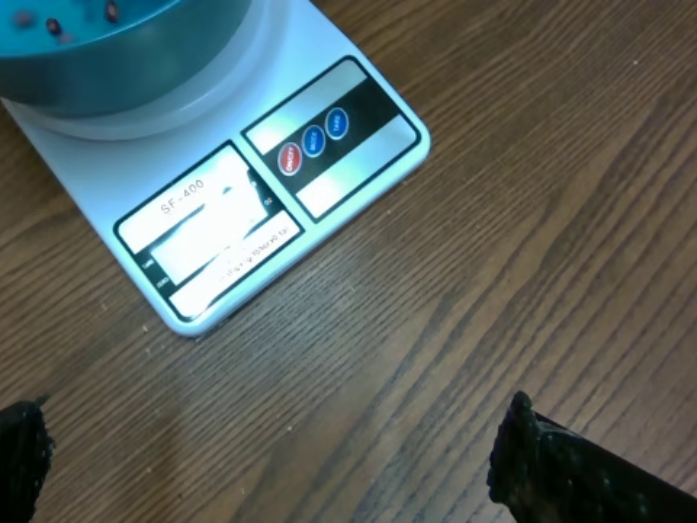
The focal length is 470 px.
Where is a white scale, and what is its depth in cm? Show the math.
Pixel: (214, 195)
Opposite edges: (93, 227), (342, 33)
Size in the image = √((342 - 93)² + (227 - 33)²) = 316 px
Physical size ≈ 15.0 cm
Depth = focal length × physical size / size in the image = 470 × 15.0 / 316 = 22.3 cm
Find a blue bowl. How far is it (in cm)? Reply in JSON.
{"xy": [127, 48], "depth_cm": 14.9}
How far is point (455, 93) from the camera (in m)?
0.246
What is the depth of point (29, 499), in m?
0.089
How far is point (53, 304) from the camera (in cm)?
22.3
